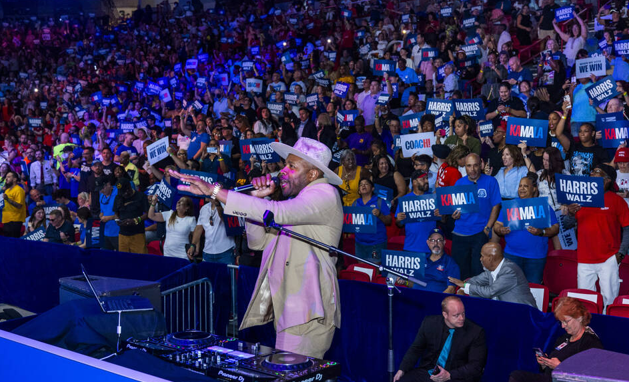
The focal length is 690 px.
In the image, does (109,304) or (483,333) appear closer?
(109,304)

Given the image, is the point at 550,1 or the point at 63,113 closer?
the point at 550,1

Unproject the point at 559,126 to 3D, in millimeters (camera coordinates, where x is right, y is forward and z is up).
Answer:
(3295, 9267, 869)

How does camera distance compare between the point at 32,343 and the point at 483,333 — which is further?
the point at 483,333

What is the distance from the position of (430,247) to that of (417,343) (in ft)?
5.86

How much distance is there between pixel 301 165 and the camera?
4080 mm

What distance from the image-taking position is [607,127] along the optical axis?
28.6ft

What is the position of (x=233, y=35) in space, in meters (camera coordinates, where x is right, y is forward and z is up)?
(-2.69, 22.74, 5.16)

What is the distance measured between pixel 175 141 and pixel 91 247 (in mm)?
4691

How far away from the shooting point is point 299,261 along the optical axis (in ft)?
13.8

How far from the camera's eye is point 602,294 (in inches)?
287

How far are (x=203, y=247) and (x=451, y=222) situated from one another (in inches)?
134

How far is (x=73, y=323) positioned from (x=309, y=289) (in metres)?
1.36

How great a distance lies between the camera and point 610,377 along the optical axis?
1.80 m

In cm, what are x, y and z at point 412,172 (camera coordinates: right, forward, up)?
(149, 1047, 28)

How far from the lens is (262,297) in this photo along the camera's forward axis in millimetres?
4334

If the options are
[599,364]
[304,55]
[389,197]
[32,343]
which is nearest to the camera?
[599,364]

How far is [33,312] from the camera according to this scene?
33.9 feet

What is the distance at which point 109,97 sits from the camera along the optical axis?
19.8 m

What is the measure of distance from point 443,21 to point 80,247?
411 inches

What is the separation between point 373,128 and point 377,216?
405 centimetres

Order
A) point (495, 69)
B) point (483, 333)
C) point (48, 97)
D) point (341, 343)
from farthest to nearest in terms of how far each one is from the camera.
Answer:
point (48, 97), point (495, 69), point (341, 343), point (483, 333)

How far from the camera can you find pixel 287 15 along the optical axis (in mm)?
23025
